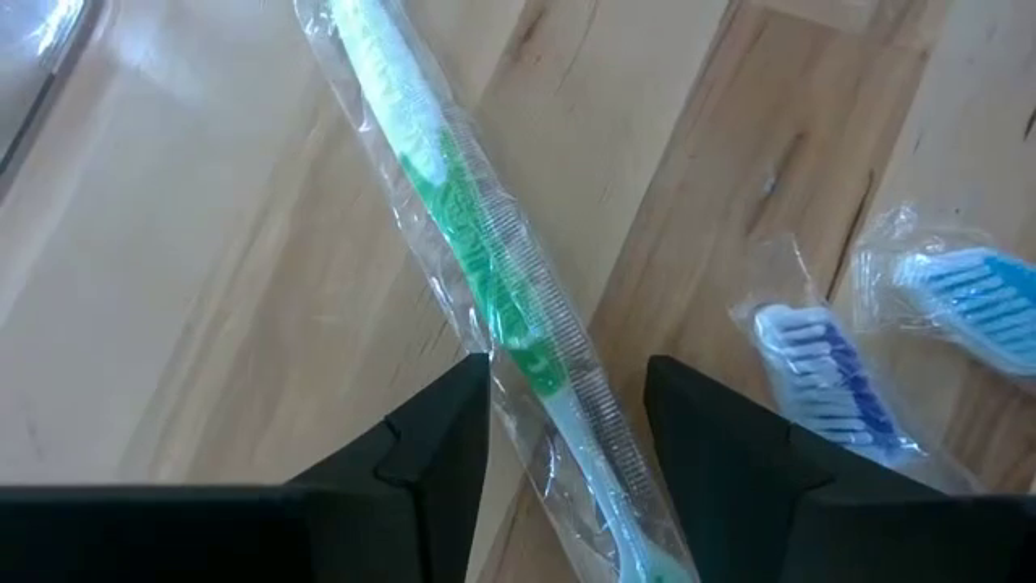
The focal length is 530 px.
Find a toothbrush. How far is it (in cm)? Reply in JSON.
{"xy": [530, 316], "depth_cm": 9.8}
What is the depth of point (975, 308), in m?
0.087
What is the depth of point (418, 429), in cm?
7.2
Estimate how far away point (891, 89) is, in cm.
9.7
